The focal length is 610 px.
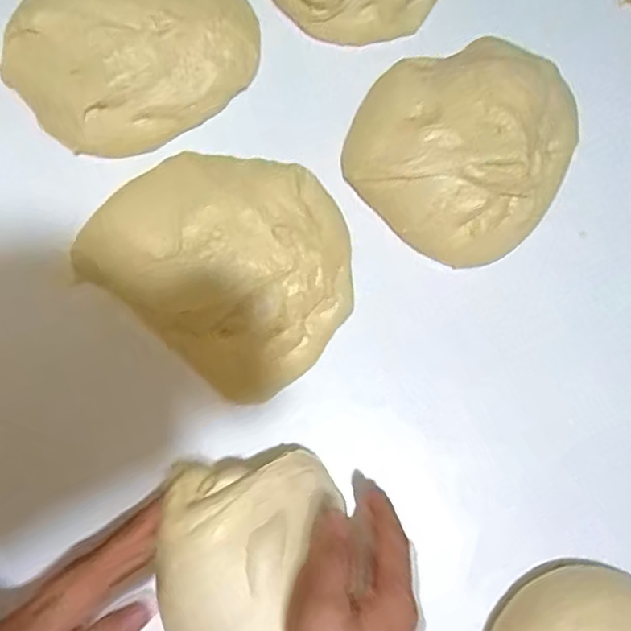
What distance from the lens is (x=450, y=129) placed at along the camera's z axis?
0.524m

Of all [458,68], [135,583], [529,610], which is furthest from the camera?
[458,68]

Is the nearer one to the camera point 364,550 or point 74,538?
point 364,550

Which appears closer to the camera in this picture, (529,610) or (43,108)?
(529,610)

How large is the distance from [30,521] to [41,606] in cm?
11.9

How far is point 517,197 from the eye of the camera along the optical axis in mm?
534

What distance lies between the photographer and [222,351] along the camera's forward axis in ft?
1.698

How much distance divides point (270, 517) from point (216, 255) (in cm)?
20.9

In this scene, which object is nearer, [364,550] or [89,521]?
[364,550]

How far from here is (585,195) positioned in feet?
1.938

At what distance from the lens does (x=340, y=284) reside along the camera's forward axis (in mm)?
535

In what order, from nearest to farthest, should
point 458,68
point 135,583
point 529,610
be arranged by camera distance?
point 135,583 < point 529,610 < point 458,68

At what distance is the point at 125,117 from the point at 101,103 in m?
0.023

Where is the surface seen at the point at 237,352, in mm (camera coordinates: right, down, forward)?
(-67, 31, 517)

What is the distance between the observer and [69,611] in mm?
414

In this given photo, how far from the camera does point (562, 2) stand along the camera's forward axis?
0.665m

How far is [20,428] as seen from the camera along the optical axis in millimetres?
552

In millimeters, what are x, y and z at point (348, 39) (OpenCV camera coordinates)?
(33, -274, 605)

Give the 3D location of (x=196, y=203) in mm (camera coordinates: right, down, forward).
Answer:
(-99, -93, 508)

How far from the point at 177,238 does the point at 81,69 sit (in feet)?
0.608

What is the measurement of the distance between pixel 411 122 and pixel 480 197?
8.8cm

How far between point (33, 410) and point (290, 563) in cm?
28.3

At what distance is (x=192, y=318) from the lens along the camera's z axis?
503 mm
